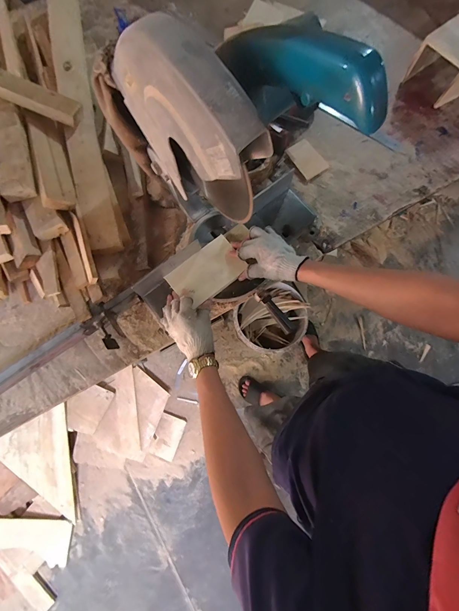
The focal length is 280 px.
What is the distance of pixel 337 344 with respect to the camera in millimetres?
1391

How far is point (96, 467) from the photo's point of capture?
1301 mm

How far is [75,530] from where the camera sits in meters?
1.259

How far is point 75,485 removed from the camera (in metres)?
1.274

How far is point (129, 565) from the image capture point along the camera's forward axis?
1.251 metres

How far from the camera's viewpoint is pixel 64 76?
713 mm

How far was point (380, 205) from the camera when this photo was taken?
726mm

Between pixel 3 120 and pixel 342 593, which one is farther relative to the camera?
pixel 3 120

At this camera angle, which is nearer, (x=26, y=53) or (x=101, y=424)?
(x=26, y=53)

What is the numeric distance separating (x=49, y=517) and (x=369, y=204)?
1.813 m

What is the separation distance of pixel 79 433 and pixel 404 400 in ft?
4.569

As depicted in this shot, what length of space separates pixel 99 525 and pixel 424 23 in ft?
7.314

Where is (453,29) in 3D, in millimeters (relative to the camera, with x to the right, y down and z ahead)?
(539, -664, 670)

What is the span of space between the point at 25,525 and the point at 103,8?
6.647ft

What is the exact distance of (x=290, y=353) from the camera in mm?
1410

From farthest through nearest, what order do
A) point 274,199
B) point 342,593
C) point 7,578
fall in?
point 7,578, point 274,199, point 342,593

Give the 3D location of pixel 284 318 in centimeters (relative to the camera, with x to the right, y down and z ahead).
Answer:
(12.8, 2.9, 64.8)

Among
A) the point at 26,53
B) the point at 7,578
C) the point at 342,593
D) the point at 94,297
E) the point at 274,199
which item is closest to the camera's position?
the point at 342,593

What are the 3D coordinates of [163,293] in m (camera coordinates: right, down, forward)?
(-0.159, -0.030, 0.672)

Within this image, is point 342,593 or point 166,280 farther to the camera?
point 166,280

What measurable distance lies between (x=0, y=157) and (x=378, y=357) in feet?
5.175

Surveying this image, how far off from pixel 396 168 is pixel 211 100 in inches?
26.55

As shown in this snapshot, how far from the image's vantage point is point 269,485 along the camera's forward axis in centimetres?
39.2
